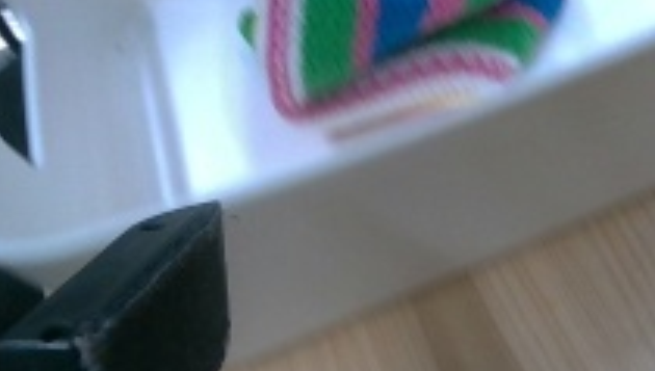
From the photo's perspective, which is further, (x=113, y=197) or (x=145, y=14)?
(x=145, y=14)

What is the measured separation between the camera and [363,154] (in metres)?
0.143

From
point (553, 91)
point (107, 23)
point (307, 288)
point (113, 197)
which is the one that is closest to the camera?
point (553, 91)

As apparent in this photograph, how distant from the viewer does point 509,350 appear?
0.639ft

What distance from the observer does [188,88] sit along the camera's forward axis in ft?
0.950

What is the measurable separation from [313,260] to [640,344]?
0.323 ft

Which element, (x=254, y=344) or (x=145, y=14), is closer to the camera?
(x=254, y=344)

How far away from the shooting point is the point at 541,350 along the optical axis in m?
0.192

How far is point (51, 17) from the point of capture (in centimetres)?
27.0

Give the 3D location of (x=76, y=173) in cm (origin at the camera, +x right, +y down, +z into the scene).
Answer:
(-8.4, -0.4, 24.4)

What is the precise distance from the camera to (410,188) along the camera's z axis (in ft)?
0.523

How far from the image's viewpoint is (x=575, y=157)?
0.571 ft

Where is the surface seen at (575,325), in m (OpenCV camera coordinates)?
(0.074, 0.042, 0.193)

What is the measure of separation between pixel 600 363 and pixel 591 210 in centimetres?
4.8

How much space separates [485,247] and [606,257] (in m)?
0.039

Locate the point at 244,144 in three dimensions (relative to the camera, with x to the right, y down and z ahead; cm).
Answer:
(-3.0, -1.5, 26.6)

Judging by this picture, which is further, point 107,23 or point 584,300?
point 107,23

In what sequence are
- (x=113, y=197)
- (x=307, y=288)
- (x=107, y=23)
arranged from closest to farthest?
1. (x=307, y=288)
2. (x=113, y=197)
3. (x=107, y=23)

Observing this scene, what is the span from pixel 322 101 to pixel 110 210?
87 mm

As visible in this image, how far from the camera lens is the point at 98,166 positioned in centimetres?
25.8

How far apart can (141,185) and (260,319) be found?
0.096m

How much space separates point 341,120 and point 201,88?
3.03 inches

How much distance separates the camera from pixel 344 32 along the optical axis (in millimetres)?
196
